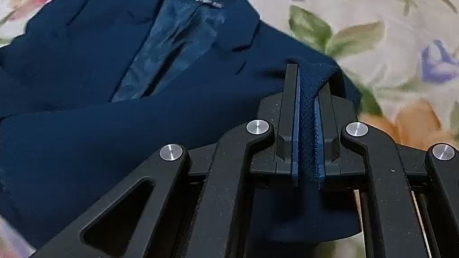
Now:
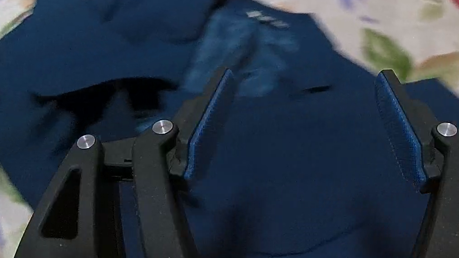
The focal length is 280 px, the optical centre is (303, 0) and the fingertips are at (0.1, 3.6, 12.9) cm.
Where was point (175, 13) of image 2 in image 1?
[136, 1]
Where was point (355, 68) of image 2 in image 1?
[276, 33]
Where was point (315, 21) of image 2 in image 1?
[248, 0]
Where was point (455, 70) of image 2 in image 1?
[373, 36]
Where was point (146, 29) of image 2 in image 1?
[112, 15]
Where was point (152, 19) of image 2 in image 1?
[117, 7]
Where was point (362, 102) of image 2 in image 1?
[279, 60]
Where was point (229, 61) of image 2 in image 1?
[175, 33]
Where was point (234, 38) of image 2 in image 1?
[182, 17]
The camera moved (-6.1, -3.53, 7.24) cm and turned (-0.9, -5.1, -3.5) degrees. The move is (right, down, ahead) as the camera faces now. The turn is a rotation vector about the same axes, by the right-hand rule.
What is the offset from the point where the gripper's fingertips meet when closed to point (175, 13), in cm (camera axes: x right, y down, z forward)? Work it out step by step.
Match in image 1: (136, 1)
Lens distortion: too large to triangulate
Depth ~ 32.1 cm
Right of the camera ~ -15.8 cm
Down from the camera ~ 1.6 cm
From the fingertips = (right, down, depth) - fingertips = (-15.8, 1.6, 32.1) - (0.1, 3.6, 12.9) = (-15.9, -2.0, 19.2) cm
Between the fingers? no
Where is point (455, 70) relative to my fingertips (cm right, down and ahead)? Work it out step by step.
Match in image 1: (373, 36)
Lens distortion: too large to triangulate
Depth ~ 30.9 cm
Right of the camera ~ 19.3 cm
Down from the camera ~ 8.8 cm
From the fingertips = (right, down, depth) - fingertips = (19.3, 8.8, 30.9) - (0.1, 3.6, 12.9) = (19.2, 5.2, 18.0) cm
Between the fingers? no
